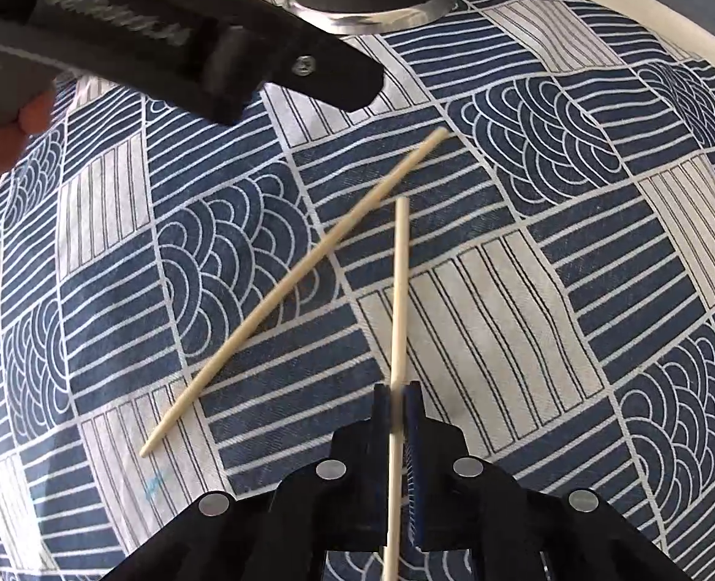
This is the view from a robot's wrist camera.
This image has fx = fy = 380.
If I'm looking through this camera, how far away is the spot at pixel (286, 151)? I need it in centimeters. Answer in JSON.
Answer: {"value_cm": 16.2}
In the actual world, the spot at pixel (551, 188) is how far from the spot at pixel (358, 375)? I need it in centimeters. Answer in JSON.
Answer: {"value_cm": 11.2}
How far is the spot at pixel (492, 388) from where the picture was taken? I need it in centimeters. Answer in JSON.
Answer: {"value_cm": 12.3}
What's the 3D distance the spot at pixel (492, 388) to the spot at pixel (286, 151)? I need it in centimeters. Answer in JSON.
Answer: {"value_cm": 13.2}
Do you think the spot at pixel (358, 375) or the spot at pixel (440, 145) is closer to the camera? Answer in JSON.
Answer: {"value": "spot at pixel (358, 375)"}
